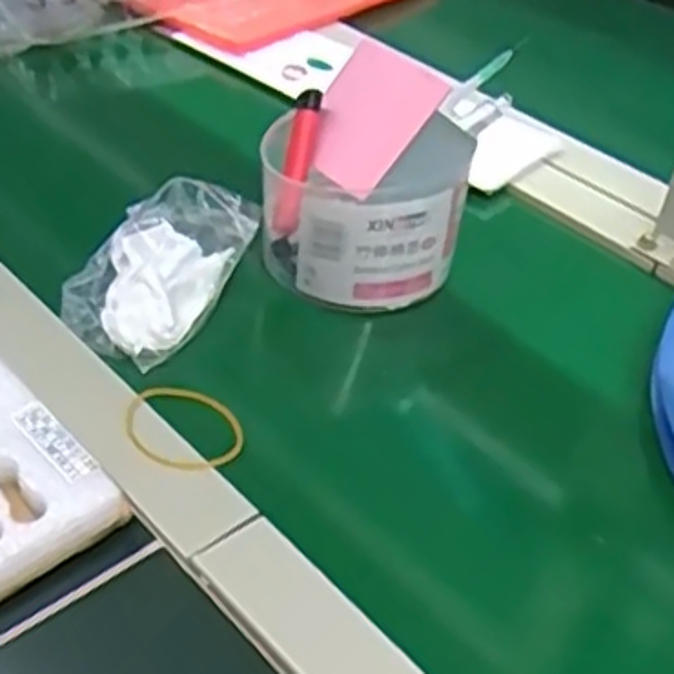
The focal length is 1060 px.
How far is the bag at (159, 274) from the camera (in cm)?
57.2
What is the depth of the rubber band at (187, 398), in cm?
49.8
